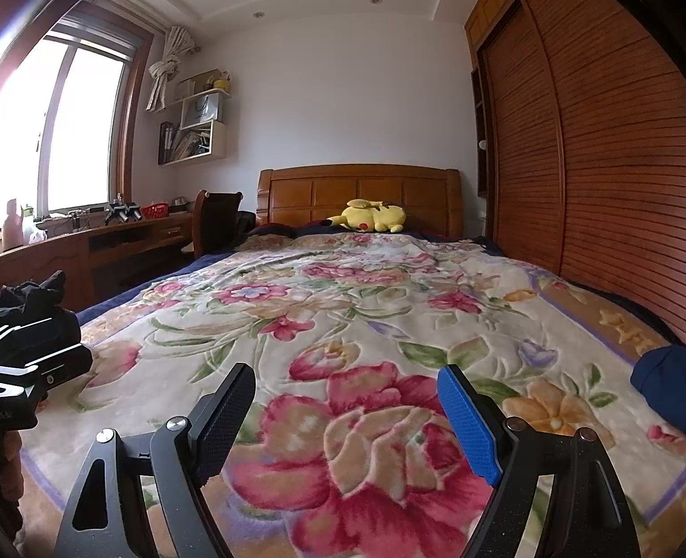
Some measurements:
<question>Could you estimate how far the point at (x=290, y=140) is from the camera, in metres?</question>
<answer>1.80 m</answer>
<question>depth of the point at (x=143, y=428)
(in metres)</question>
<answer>0.23 m</answer>
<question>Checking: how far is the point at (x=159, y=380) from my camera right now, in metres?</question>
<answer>0.33 m</answer>
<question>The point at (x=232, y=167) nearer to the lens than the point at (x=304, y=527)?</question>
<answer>No</answer>
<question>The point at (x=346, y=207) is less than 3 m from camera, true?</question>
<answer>Yes</answer>
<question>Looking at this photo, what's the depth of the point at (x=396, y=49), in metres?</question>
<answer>1.54 m</answer>
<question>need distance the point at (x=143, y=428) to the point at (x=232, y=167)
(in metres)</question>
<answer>2.02 m</answer>
